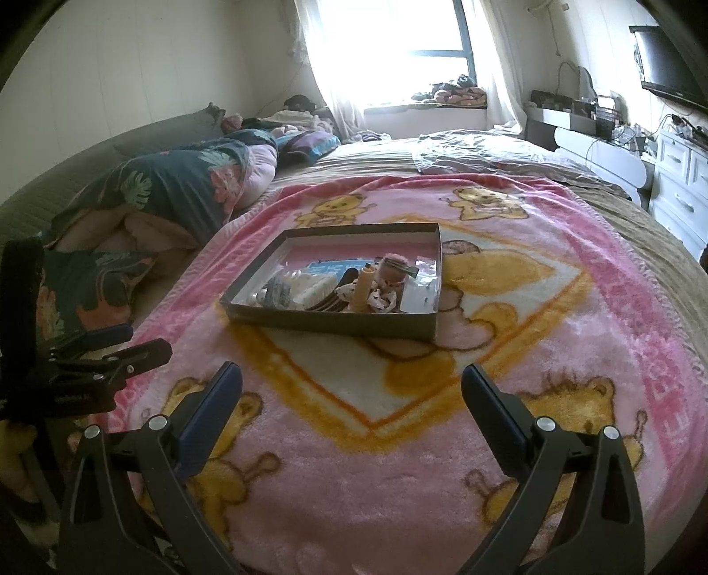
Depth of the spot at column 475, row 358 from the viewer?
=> around 10.2 inches
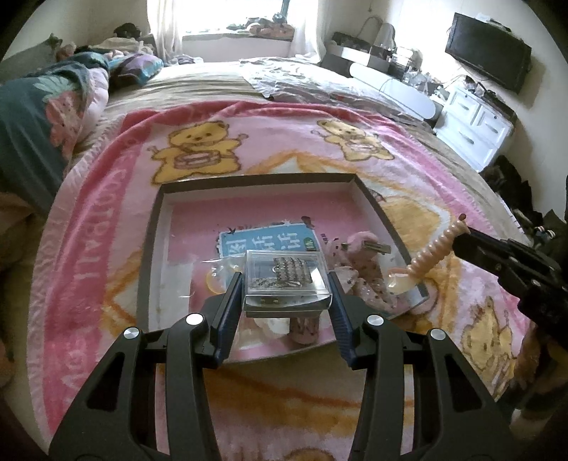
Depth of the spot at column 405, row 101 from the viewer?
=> around 55.3 inches
